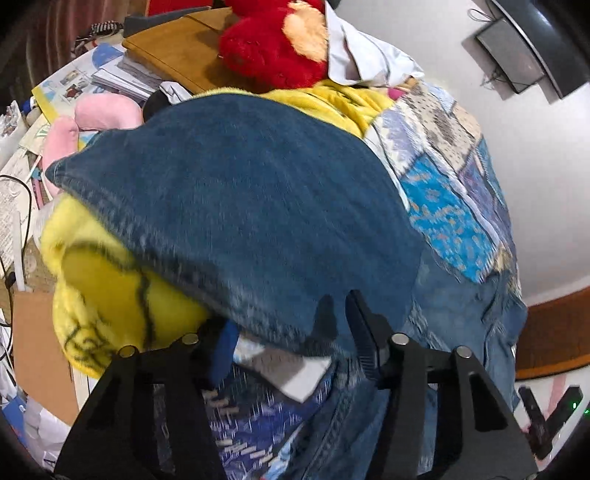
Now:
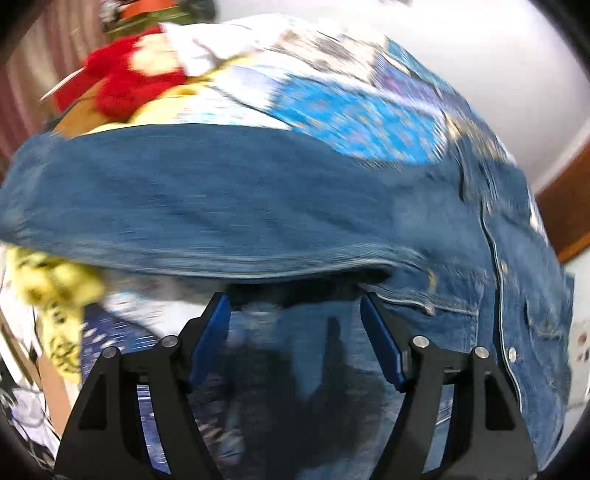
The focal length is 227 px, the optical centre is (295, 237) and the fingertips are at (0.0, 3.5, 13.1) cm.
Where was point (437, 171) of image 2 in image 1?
[482, 293]
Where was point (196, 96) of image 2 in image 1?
[361, 130]
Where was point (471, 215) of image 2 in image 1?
[482, 332]
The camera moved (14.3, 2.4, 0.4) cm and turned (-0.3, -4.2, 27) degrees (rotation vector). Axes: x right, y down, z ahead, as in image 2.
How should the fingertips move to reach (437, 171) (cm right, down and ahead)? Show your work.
Same point in image 1: (482, 293)
Lens distortion: too large to triangulate
Depth ≈ 23.8 cm
Right of the camera ≈ 18.0 cm
Down from the camera ≈ -8.4 cm
From the fingertips = (right, down, depth) - fingertips = (18.0, -8.4, 23.8) - (0.0, 3.5, 13.1) = (18.0, -11.9, 10.7) cm
If I closed now, would that point be between the fingertips? no
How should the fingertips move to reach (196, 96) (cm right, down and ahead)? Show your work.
Same point in image 1: (361, 130)
Lens distortion: too large to triangulate
Depth ≈ 20.7 cm
Right of the camera ≈ -11.5 cm
Down from the camera ≈ -16.4 cm
From the fingertips = (right, down, depth) - fingertips = (-11.5, -16.4, 20.7) - (0.0, 3.5, 13.1) = (-11.5, -19.9, 7.6) cm
If I closed now, would that point be between the fingertips? no
